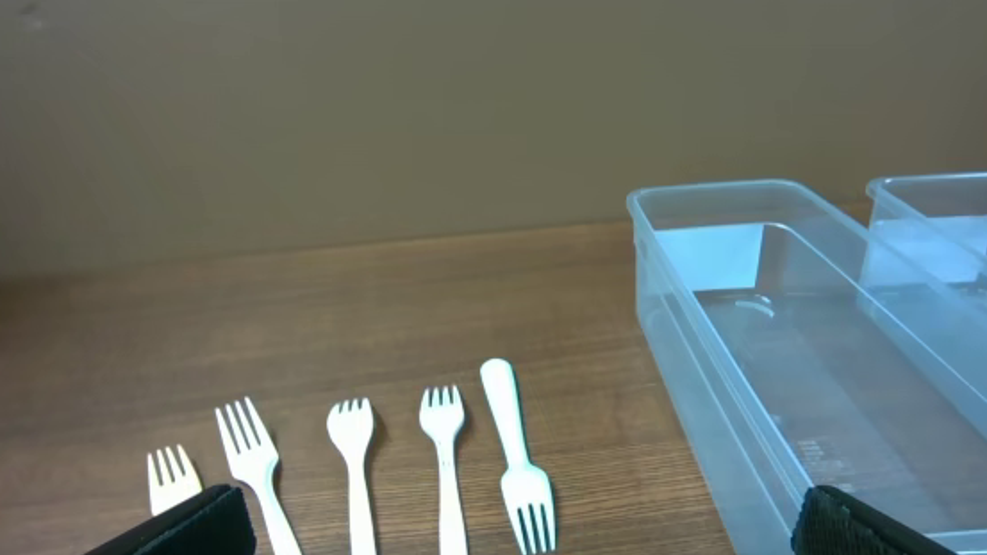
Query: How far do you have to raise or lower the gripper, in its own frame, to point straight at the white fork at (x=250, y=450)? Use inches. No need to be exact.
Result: Down 6 in.
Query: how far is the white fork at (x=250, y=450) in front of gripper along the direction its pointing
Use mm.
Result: Approx. 211 mm.
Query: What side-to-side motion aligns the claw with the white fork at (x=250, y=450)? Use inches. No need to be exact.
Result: Left 7 in.
